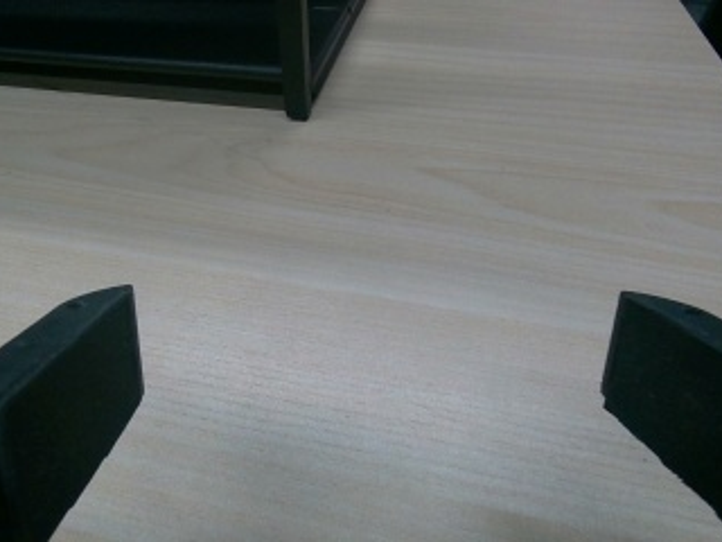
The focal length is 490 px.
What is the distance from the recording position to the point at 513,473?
0.17 meters

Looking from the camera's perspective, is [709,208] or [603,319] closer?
[603,319]

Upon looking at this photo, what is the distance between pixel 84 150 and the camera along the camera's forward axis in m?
0.29

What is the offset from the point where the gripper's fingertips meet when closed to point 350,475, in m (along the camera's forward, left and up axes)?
(0.054, 0.004, -0.063)

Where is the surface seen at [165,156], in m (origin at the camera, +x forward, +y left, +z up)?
(0.285, 0.117, 0.068)

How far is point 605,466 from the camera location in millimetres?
172

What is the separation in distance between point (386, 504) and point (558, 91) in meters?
0.29

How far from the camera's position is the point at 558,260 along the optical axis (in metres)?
0.24

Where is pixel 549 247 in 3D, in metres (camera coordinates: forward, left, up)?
(0.242, -0.090, 0.011)

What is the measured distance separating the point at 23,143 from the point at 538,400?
1.063ft

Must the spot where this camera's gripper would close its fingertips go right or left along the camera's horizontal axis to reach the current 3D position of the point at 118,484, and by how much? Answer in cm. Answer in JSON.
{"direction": "left", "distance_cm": 8.3}

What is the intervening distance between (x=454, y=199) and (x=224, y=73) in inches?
6.75

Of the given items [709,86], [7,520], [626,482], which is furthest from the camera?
[709,86]

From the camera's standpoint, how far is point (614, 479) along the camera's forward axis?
16.9 cm

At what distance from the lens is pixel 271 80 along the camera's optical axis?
30.6 centimetres

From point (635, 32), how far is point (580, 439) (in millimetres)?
362

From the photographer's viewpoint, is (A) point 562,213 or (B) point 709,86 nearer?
(A) point 562,213

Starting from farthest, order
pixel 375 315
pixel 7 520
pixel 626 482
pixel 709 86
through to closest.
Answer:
pixel 709 86, pixel 375 315, pixel 626 482, pixel 7 520

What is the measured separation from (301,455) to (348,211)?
129 millimetres

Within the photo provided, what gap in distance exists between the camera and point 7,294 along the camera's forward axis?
212 millimetres

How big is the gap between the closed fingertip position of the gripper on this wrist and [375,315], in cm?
10.1

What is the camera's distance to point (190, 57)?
0.32 m

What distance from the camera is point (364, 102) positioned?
0.33m

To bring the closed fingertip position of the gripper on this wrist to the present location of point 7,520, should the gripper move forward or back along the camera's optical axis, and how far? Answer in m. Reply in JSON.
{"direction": "back", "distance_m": 0.056}

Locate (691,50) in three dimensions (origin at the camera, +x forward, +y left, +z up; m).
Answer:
(0.381, -0.245, 0.164)

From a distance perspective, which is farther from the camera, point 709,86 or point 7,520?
point 709,86

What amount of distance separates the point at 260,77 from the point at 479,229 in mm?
169
